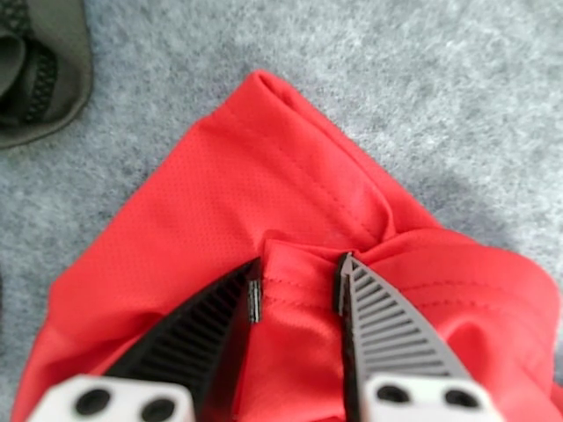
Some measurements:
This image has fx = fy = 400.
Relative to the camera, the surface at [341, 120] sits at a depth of 11.4 cm.
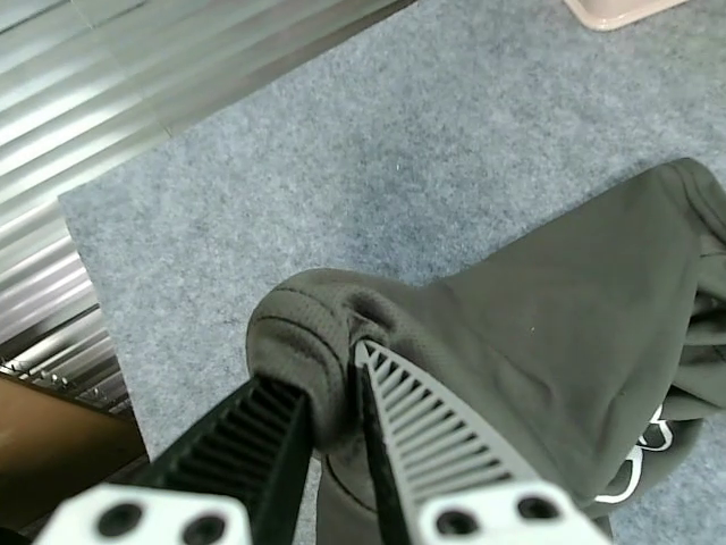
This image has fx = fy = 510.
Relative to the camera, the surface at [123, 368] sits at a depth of 32.2 cm.
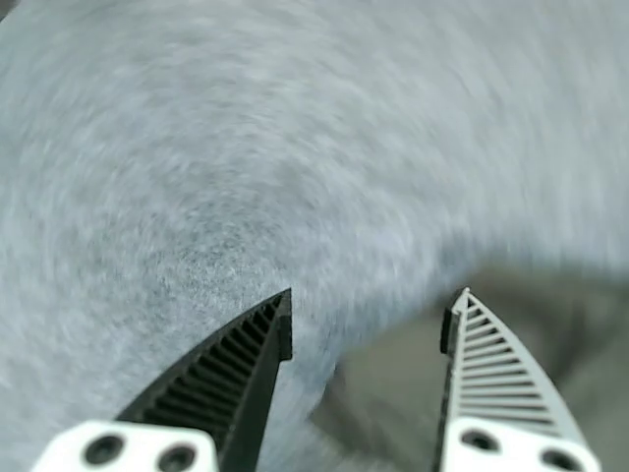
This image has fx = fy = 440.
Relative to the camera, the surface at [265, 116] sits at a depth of 29.9 cm.
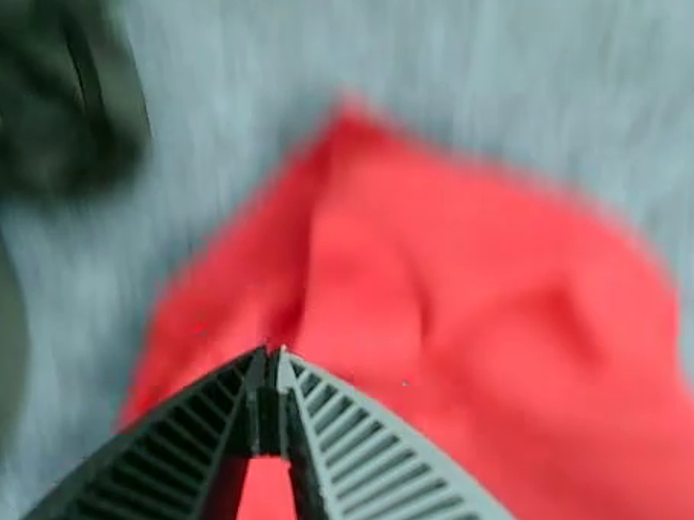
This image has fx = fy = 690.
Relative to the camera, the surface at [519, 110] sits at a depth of 21.4 cm.
